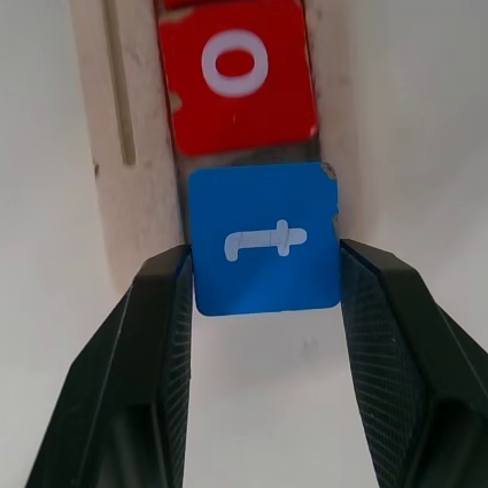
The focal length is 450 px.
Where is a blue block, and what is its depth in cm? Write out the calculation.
Position in the image: (263, 232)
Edges: (261, 165), (269, 311)
Apparent size = √((269 - 261)² + (311 - 165)²) = 146 px
Real size ≈ 3.0 cm
Depth = focal length · real size / apparent size = 450 · 3.0 / 146 = 9.2 cm
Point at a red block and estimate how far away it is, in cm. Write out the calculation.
Position in the image: (234, 56)
Edges: (228, 3), (248, 148)
Apparent size = √((248 - 228)² + (148 - 3)²) = 146 px
Real size ≈ 3.4 cm
Depth = focal length · real size / apparent size = 450 · 3.4 / 146 = 10.5 cm
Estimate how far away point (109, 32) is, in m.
0.107
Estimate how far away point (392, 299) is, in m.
0.069
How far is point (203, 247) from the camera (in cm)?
9.5
